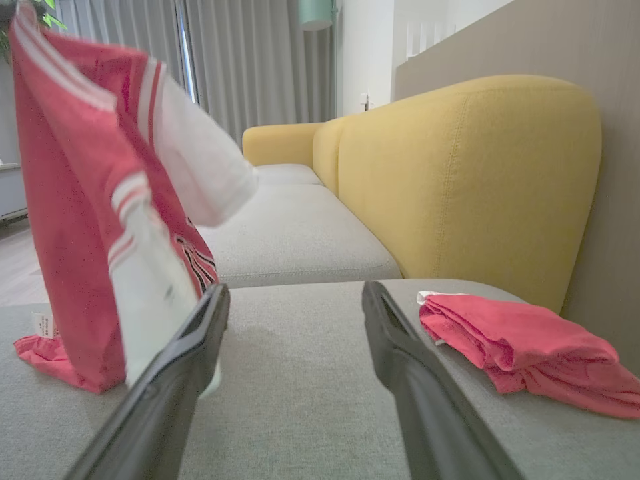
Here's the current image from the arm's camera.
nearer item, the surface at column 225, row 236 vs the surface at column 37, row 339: the surface at column 37, row 339
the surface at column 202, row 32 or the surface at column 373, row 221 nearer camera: the surface at column 373, row 221
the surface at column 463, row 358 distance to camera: 33 centimeters
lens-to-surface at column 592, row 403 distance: 27 centimeters
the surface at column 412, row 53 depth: 172 centimeters
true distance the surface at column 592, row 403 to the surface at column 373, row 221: 75 centimeters
